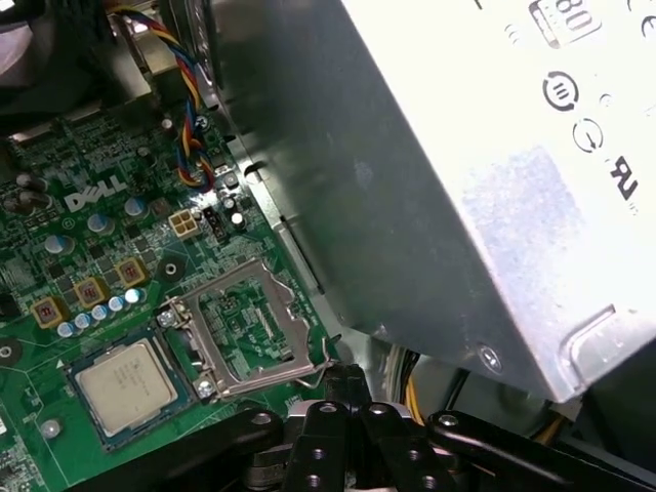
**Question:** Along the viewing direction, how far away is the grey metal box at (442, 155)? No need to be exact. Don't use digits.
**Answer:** Fifty-nine millimetres

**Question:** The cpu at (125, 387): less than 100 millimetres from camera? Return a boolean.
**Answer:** False

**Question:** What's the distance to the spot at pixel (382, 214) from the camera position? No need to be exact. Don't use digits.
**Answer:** Eighty-six millimetres

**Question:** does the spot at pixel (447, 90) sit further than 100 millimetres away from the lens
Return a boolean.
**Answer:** False

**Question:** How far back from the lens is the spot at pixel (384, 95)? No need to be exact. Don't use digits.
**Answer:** Sixty-one millimetres

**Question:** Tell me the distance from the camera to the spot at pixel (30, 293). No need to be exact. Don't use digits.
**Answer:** One hundred seventy-five millimetres

